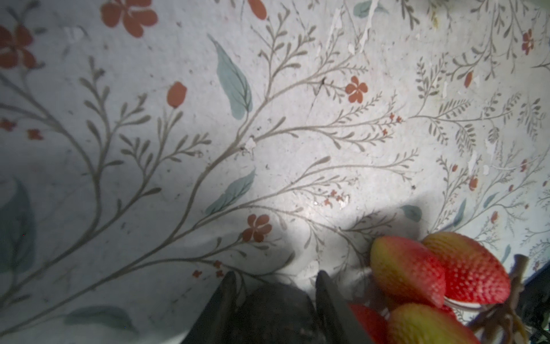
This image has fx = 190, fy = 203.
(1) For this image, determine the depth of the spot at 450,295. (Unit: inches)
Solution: 4.3
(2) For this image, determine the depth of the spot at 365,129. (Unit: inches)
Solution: 4.5
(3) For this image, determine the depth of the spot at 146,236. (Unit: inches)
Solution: 3.2
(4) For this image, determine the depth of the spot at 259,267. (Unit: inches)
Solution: 4.1
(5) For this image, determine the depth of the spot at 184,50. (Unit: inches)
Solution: 3.0
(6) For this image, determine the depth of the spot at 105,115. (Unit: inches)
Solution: 2.8
